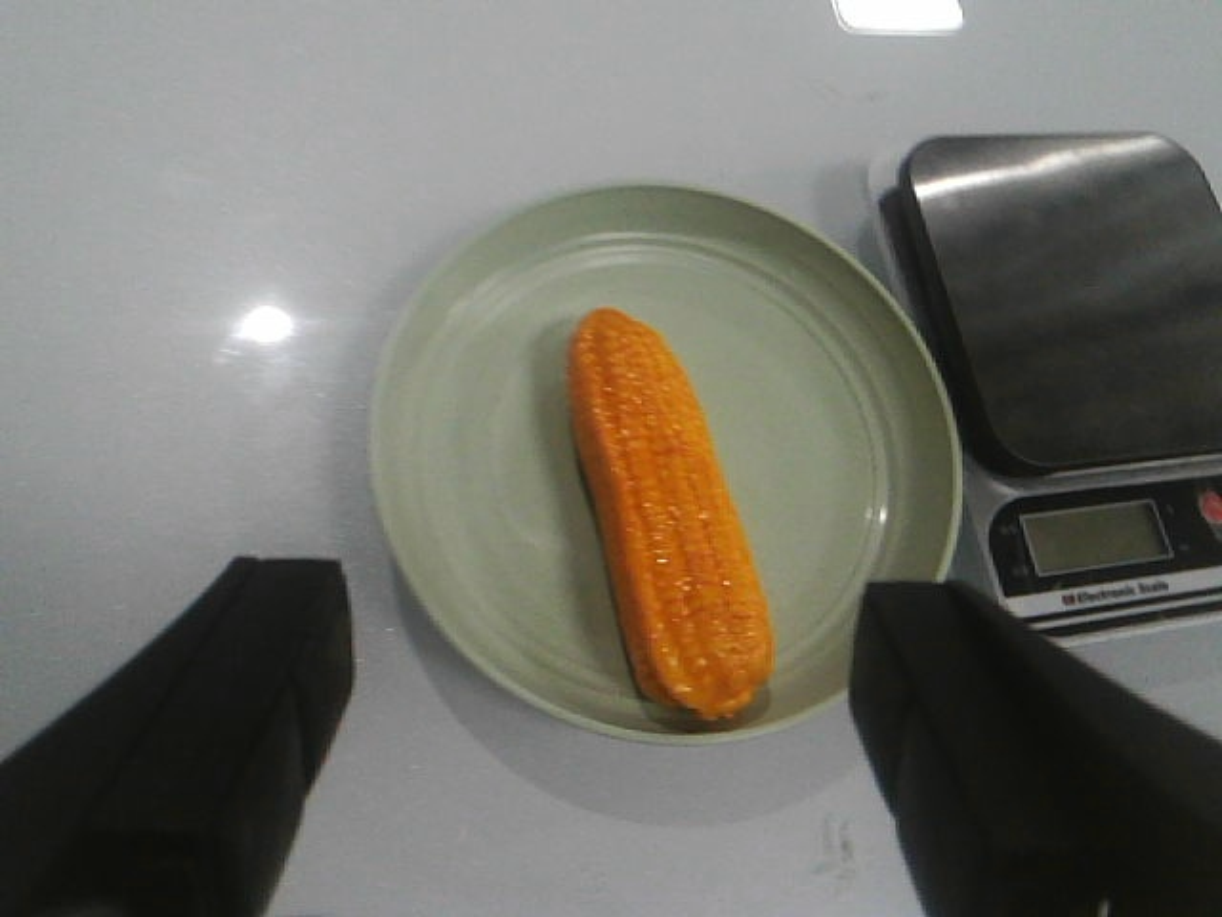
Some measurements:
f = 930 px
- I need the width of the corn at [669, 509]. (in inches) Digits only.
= 1.7
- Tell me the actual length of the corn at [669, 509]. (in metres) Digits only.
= 0.133
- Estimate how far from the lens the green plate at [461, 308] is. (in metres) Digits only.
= 0.323
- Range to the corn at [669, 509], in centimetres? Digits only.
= 28.2
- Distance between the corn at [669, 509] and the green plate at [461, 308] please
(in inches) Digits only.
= 4.1
